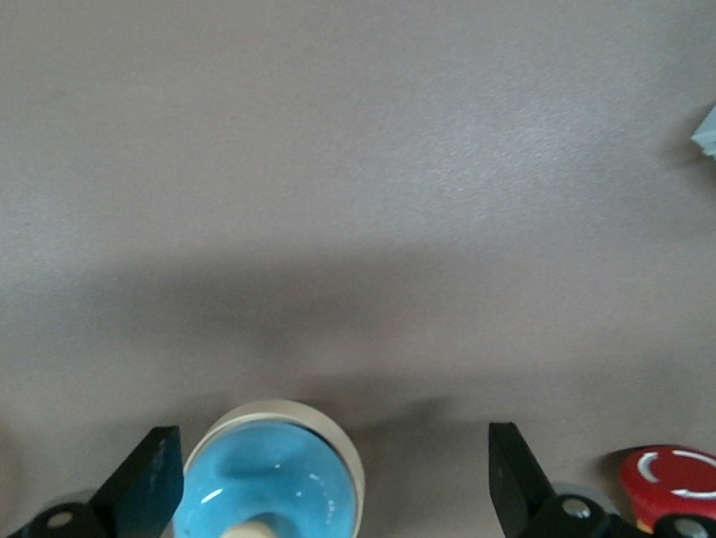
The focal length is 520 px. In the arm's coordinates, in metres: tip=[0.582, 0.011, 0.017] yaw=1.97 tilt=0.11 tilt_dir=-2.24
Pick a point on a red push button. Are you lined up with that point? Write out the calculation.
Red push button: at (668, 479)
Spot straight below the gripper: (334, 434)
Error right in the image ≈ 0.106 m
Error up in the image ≈ -0.018 m
Image right, in the arm's axes = (cos(yaw), sin(yaw)) = (cos(1.97), sin(1.97)) = (-0.389, 0.921)
Image up, in the arm's axes = (-sin(yaw), cos(yaw)) = (-0.921, -0.389)
Move = error right × image right + error up × image up = 0.106 × (-0.389, 0.921) + (-0.018) × (-0.921, -0.389) = (-0.025, 0.105) m
Goal = tip + move = (0.582, 0.011) + (-0.025, 0.105) = (0.557, 0.116) m
Distance to move = √((-0.025)² + 0.105²) = 0.108 m
Lined up (within 0.02 m)? 0.108 ≥ 0.02, so no
